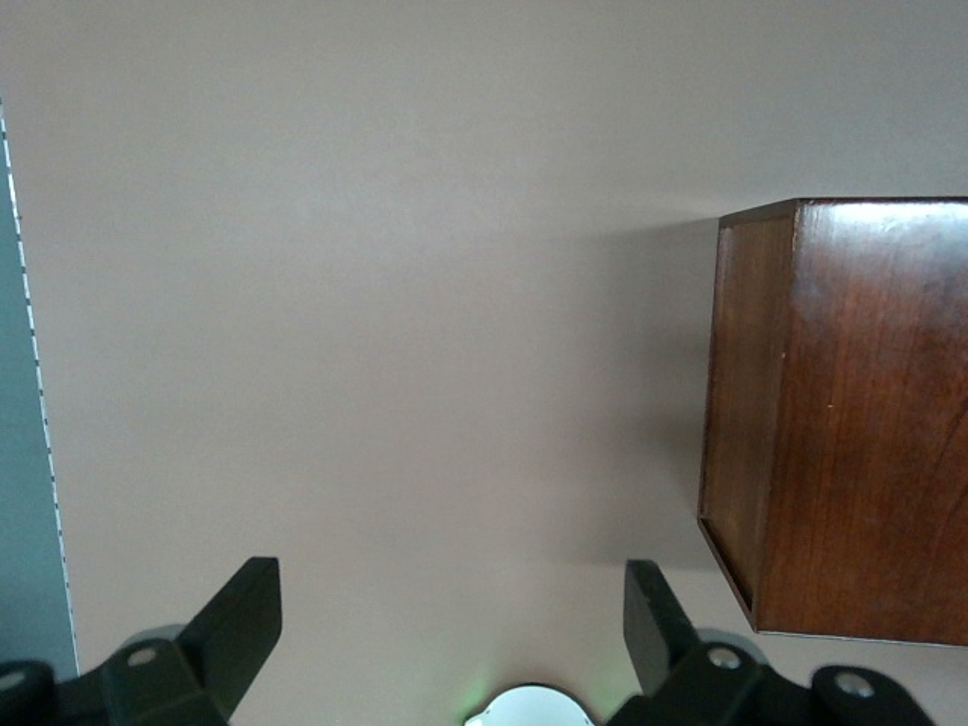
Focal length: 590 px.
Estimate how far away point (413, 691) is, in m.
0.773
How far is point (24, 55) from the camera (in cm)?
67.8
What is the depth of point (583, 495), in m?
0.695
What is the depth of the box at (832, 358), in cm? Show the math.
Physical span ≈ 33.9 cm
Opposite edges: (832, 200), (832, 634)
Span in the image = 634 − 200 = 434 px
Depth = focal length × physical span / span in the image = 590 × 33.9 / 434 = 46.1 cm
